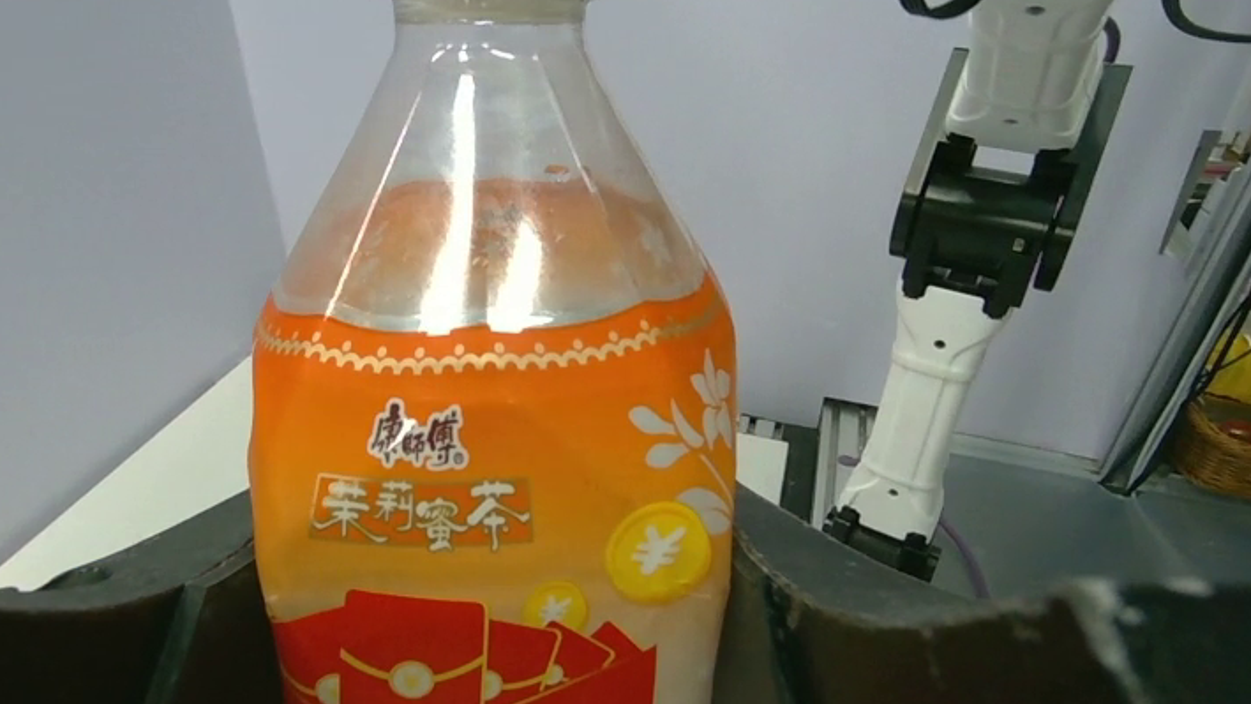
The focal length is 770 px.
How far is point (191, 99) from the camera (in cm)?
86.6
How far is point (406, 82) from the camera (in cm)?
9.4
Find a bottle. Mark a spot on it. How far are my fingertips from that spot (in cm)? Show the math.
Where the fingertips would meet: pixel (518, 437), depth: about 14.9 cm
Bottle: pixel (494, 344), depth: about 8.2 cm
Forward = object depth - fingertip depth = 8.2 - 14.9 = -6.7 cm
Right of the fingertips: about 0.0 cm
Down from the fingertips: about -1.7 cm
Total distance = sqrt(forward^2 + right^2 + down^2) = sqrt((-6.7)^2 + 0.0^2 + (-1.7)^2) = 6.9 cm
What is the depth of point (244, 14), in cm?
90.5
